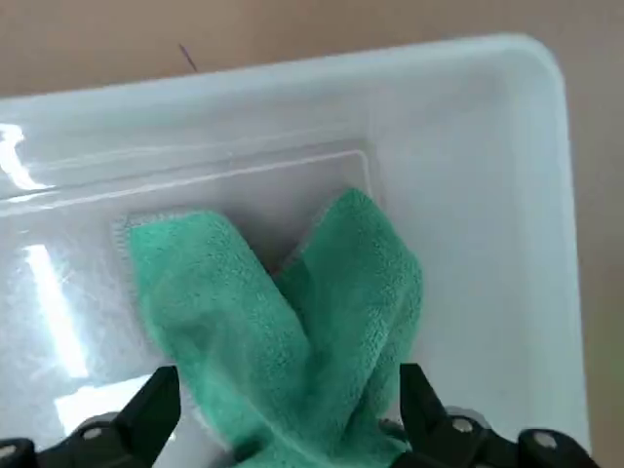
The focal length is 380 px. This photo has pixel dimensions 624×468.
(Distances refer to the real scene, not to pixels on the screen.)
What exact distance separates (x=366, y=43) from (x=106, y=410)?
214 millimetres

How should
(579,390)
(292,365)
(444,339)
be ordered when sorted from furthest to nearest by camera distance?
(579,390) > (444,339) > (292,365)

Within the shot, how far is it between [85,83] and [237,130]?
66 millimetres

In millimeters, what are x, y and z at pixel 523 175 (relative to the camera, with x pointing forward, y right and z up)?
(212, 119, 34)

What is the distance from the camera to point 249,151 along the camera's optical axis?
17.7 centimetres

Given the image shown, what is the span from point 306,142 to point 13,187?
0.421 ft

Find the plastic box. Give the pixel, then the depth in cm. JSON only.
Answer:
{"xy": [506, 244], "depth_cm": 21.7}

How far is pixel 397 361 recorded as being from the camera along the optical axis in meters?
0.156

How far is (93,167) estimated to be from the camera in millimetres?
164

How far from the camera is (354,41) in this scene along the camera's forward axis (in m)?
0.181

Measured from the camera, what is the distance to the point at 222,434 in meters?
0.170

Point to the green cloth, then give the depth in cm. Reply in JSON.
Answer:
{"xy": [284, 321], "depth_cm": 15.0}

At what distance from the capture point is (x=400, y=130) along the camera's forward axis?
0.632 ft

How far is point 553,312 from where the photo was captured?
0.232m

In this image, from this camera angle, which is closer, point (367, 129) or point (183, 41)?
point (183, 41)

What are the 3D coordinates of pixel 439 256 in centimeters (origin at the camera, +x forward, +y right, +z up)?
(20.9, 7.0, -1.2)

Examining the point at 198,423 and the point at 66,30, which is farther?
the point at 198,423

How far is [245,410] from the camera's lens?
0.153 metres

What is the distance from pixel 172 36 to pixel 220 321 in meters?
0.125
